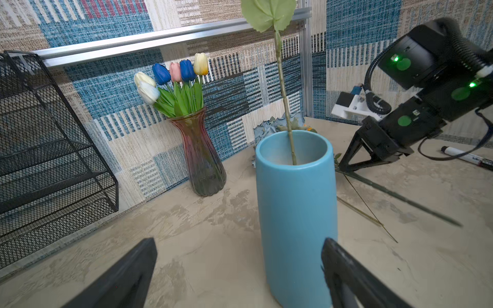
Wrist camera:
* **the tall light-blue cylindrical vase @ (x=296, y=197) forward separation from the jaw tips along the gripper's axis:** 0.05 meters
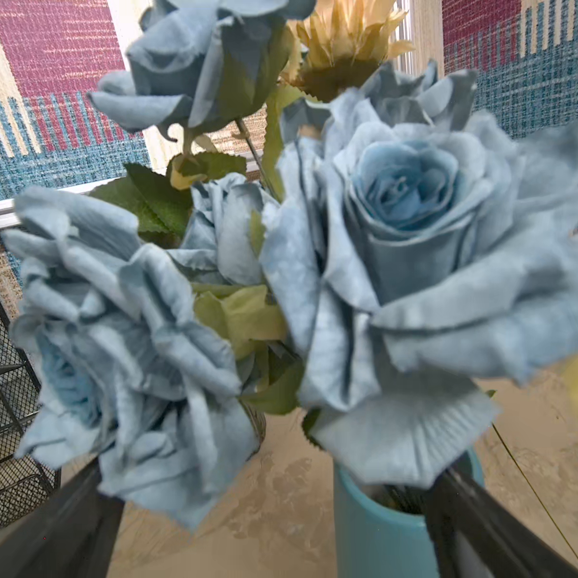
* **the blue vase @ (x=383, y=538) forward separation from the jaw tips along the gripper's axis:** 0.02 meters
